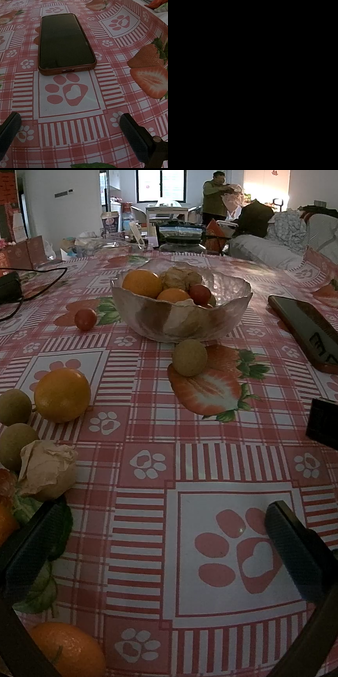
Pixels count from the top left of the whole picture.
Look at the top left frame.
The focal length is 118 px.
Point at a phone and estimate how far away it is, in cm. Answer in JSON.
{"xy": [65, 42], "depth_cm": 16.6}
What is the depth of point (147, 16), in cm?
13.4
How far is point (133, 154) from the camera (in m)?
0.085
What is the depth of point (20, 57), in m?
0.161
